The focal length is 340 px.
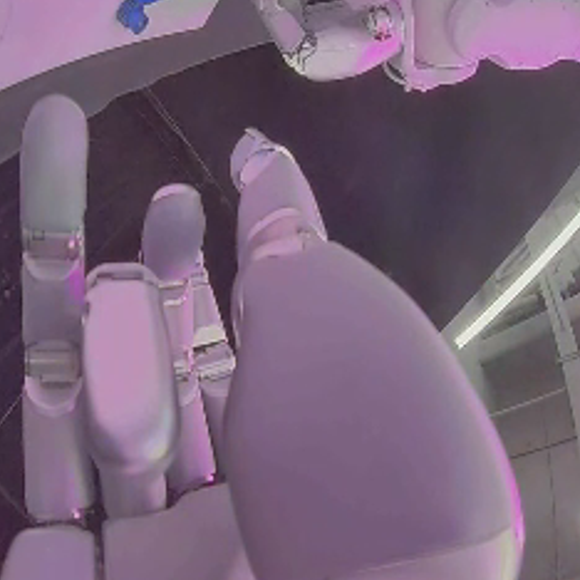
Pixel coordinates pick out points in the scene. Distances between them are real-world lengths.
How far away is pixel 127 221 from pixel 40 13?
63.4cm

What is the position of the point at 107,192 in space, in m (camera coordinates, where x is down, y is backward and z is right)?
(-0.182, -0.699, -0.424)

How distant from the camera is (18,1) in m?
0.127

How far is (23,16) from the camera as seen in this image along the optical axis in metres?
0.138

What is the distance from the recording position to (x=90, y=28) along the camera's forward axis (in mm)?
204

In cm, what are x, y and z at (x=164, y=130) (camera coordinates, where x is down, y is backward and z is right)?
(-32.1, -76.8, -31.2)

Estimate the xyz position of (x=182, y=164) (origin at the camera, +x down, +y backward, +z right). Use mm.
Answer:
(-260, -819, -279)

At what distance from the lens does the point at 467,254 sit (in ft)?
3.458

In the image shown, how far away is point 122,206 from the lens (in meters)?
0.733

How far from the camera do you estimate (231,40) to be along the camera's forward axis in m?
0.511

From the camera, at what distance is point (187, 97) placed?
79.3 centimetres

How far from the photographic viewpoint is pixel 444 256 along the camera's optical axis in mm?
1061

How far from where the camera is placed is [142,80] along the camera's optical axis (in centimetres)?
35.9
